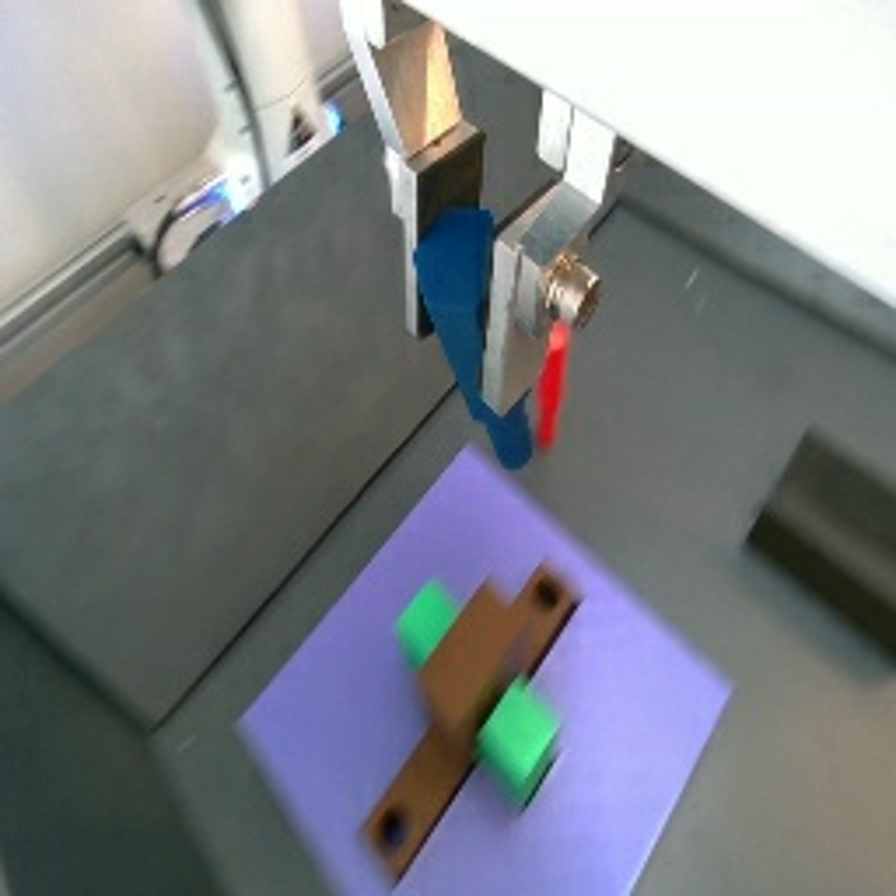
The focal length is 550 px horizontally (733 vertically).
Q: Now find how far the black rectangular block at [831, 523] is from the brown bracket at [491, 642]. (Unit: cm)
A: 32.9 centimetres or so.
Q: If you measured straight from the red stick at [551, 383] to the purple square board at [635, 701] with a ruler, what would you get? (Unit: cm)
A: It's about 19.6 centimetres.
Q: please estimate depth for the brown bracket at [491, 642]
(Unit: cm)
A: Roughly 29.6 centimetres from the viewpoint.
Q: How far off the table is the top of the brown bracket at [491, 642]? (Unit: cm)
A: Its top is 13.3 centimetres up.
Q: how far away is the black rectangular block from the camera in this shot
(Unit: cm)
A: Maybe 44.3 centimetres.
